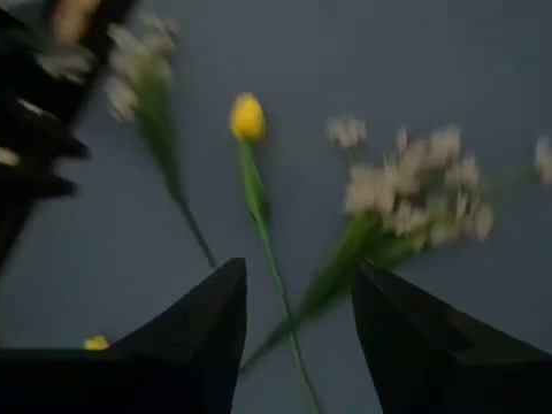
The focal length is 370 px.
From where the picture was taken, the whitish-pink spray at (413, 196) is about 12 inches away.
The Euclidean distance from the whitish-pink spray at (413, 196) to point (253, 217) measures 6 inches.
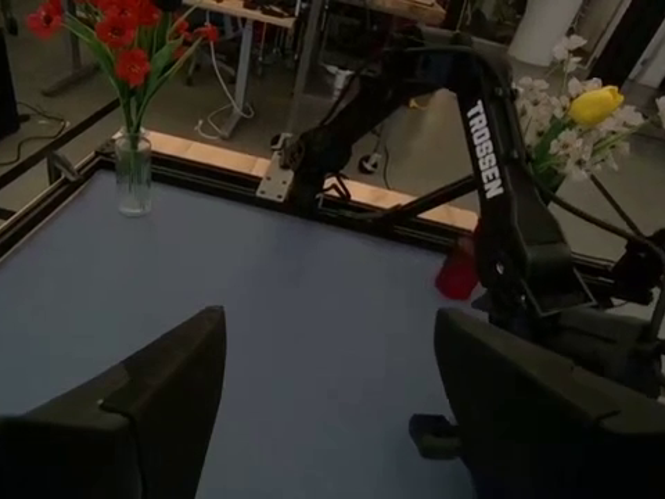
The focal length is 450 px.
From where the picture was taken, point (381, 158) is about 121 inches away.
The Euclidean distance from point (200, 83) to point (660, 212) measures 140 inches.
